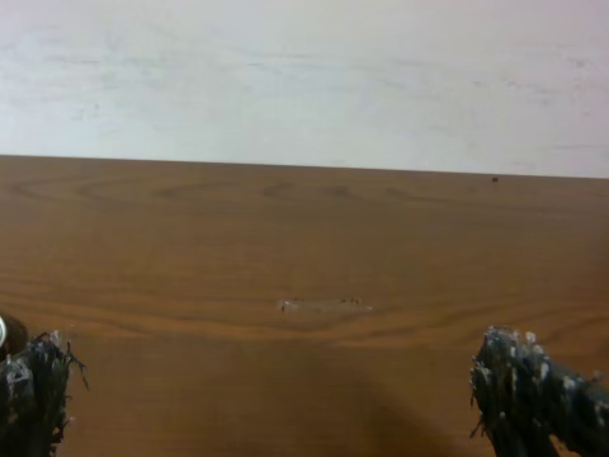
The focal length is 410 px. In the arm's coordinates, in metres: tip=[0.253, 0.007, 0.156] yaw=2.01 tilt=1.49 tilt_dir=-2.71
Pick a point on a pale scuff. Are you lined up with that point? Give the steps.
Pale scuff: pixel (324, 305)
Spot straight below the gripper: below the picture
Gap right in the picture ≈ 0.059 m
Gap up in the picture ≈ 0.217 m
Picture right, in the arm's axes = (cos(yaw), sin(yaw)) = (cos(2.01), sin(2.01)) = (-0.425, 0.905)
Picture up, in the arm's axes = (-sin(yaw), cos(yaw)) = (-0.905, -0.425)
Move = gap right × picture right + gap up × picture up = 0.059 × (-0.425, 0.905) + 0.217 × (-0.905, -0.425) = (-0.221, -0.039) m
Goal = tip + move = (0.253, 0.007) + (-0.221, -0.039) = (0.032, -0.032) m
Length of the move = √((-0.221)² + (-0.039)²) = 0.224 m
Lined up (within 0.02 m)? 0.224 ≥ 0.02, so no
